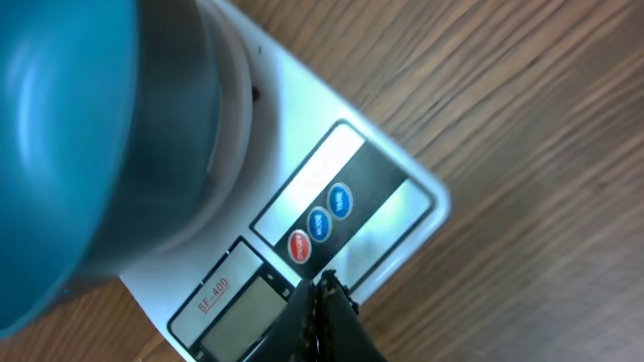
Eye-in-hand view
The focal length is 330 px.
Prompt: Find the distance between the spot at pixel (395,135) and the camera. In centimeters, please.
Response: 15.6 cm

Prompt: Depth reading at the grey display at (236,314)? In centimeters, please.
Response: 16.0 cm

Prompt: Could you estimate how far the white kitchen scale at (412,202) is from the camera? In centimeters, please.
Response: 13.8 cm

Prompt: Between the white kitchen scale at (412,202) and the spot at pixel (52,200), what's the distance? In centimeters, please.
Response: 17.6 cm

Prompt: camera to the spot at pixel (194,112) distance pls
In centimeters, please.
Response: 10.5 cm

